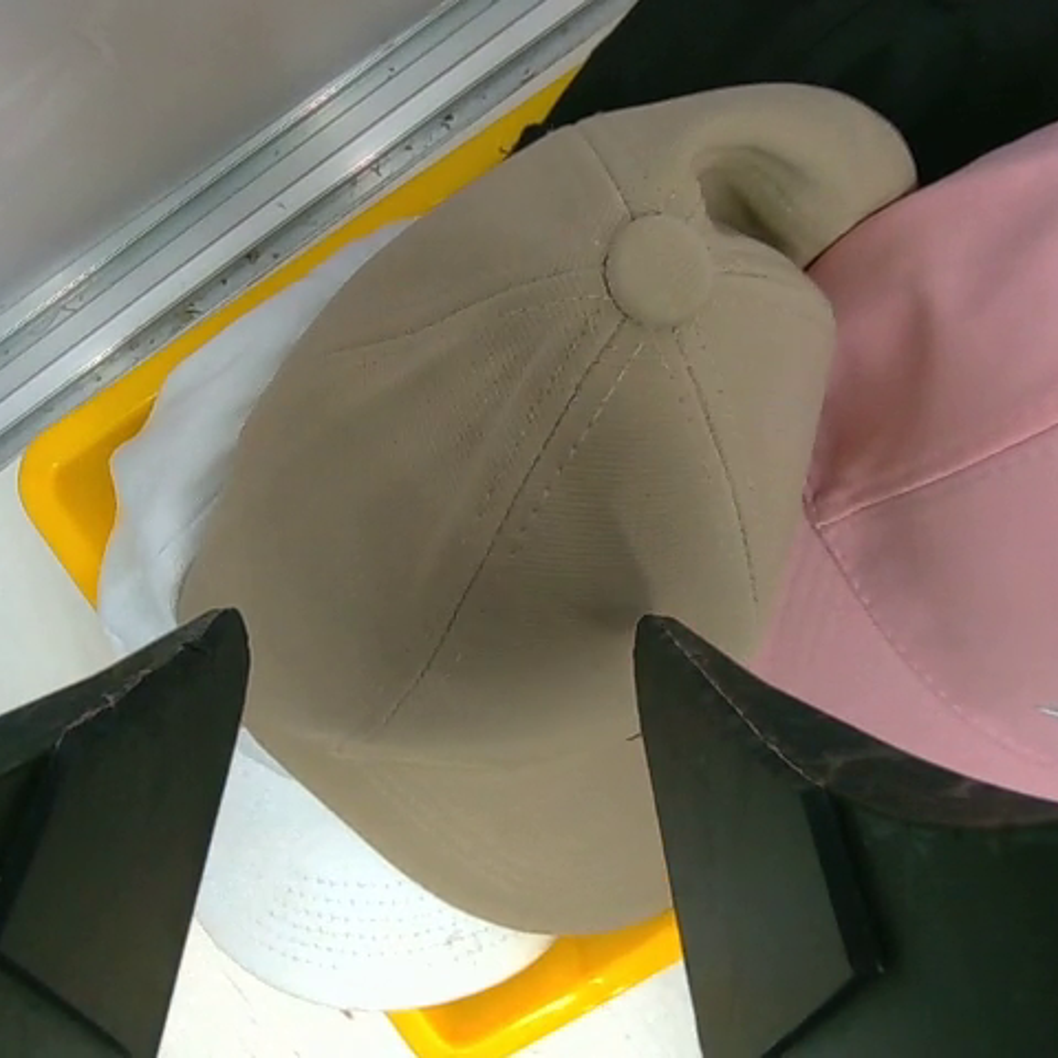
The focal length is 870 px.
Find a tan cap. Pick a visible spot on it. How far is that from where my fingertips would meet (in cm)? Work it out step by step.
Where the fingertips would meet: at (437, 634), depth ≈ 14.9 cm
Tan cap: at (530, 508), depth ≈ 16.6 cm
Forward = object depth - fingertip depth = 16.6 - 14.9 = 1.7 cm
Right of the fingertips ≈ 1.7 cm
Down from the fingertips ≈ -2.2 cm
Distance = √(forward² + right² + down²) = √(1.7² + 1.7² + (-2.2)²) = 3.3 cm
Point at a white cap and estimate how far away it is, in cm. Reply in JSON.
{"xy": [309, 926], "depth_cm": 27.0}
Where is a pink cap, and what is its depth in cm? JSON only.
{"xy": [1015, 508], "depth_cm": 18.0}
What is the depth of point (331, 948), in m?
0.271
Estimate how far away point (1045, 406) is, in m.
0.171
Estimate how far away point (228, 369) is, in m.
0.221
